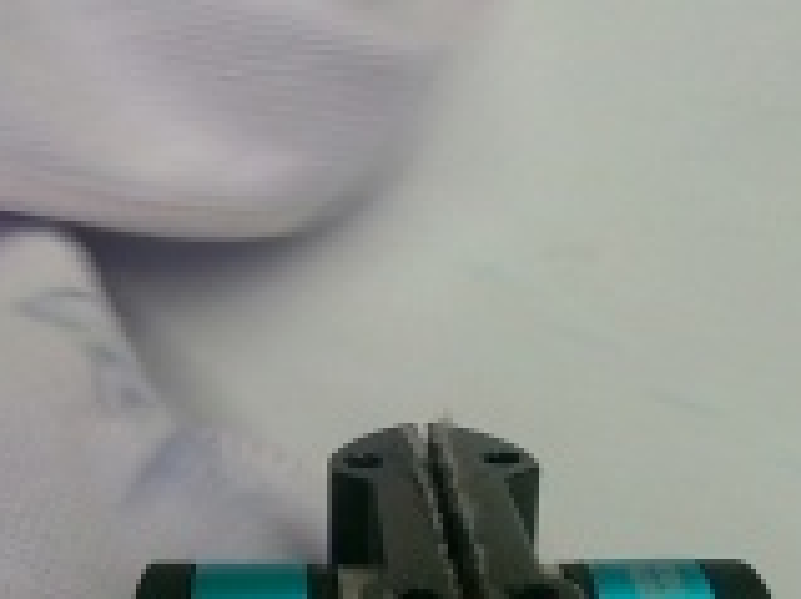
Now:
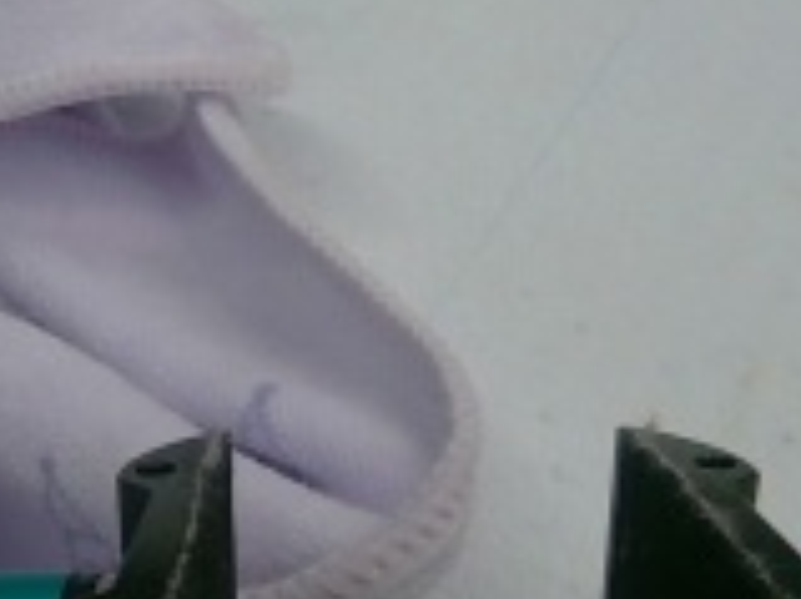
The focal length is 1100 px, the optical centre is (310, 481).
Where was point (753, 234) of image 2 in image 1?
out of view
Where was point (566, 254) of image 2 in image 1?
out of view
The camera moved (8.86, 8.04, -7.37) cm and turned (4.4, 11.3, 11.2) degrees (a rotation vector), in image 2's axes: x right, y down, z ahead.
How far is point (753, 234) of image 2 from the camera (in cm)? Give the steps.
In image 1: out of view, so can't triangulate
Depth ≈ 20.5 cm
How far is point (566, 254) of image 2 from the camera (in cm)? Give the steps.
In image 1: out of view, so can't triangulate
Depth ≈ 20.5 cm
